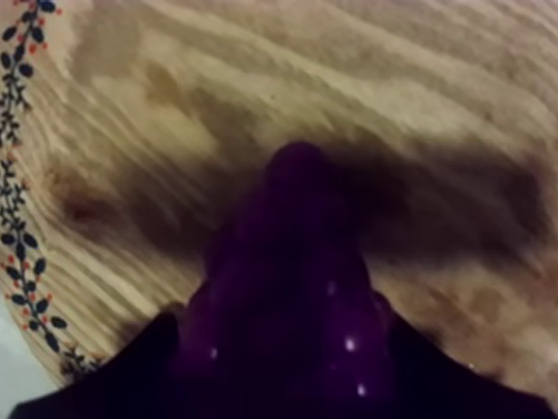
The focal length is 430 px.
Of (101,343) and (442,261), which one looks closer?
(442,261)

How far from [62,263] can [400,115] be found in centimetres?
15.0

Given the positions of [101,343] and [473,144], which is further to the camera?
[101,343]

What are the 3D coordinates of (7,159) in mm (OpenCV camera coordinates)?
(-123, -23, 167)

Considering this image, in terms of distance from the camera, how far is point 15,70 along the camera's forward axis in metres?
0.158

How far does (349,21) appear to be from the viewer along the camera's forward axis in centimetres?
13.4

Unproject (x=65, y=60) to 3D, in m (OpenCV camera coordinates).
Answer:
(-0.087, -0.061, 0.153)

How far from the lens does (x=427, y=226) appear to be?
14.5cm

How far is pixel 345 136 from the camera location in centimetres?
14.3

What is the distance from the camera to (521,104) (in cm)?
13.1

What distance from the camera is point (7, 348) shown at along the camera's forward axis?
19.8 cm

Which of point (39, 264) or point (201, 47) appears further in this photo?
point (39, 264)

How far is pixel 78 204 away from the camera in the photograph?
6.49 inches

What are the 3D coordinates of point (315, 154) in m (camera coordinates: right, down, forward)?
(0.012, -0.019, 0.144)

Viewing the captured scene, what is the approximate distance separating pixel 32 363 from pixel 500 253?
23.1 centimetres

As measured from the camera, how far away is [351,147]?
0.143 m

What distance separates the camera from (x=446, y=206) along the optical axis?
142 millimetres

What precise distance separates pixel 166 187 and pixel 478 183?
113 mm

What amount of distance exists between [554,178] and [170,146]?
141 millimetres

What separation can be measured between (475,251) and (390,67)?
0.071m

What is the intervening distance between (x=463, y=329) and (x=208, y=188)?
11.0cm
